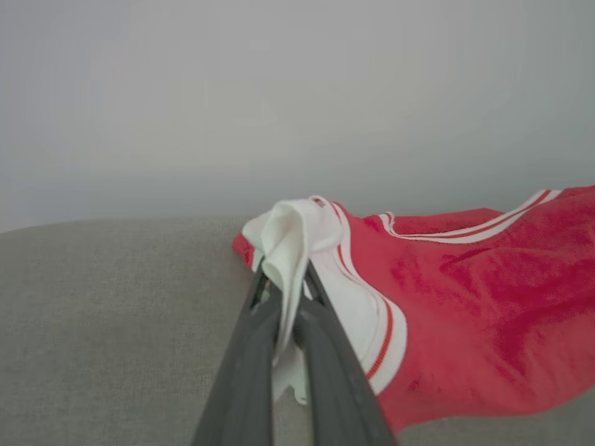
[request] Which is the closer of the two, the spot at pixel (307, 183) or the spot at pixel (189, 82)?
[reply] Going with the spot at pixel (189, 82).
[request] Which is nearer in depth, the spot at pixel (299, 157) or the spot at pixel (298, 61)?
[reply] The spot at pixel (298, 61) is nearer.
[request] Estimate the true distance between the spot at pixel (307, 183) and the spot at pixel (299, 157). Use cm. Round it.
[reply] ~5 centimeters
